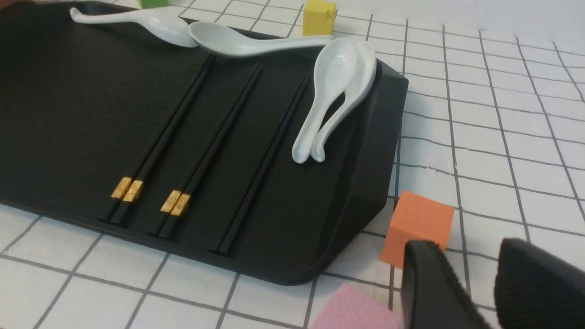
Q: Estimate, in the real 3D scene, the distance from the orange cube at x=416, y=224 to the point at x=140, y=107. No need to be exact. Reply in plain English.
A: It comes to 28 cm.
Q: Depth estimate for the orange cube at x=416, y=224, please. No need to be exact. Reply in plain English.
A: 26 cm or so.
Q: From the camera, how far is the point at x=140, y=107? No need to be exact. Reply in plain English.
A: I'd estimate 39 cm.
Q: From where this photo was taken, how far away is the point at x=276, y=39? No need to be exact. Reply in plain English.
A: The point at x=276, y=39 sits about 47 cm away.
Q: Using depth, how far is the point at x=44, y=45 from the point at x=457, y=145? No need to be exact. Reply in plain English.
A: It comes to 47 cm.
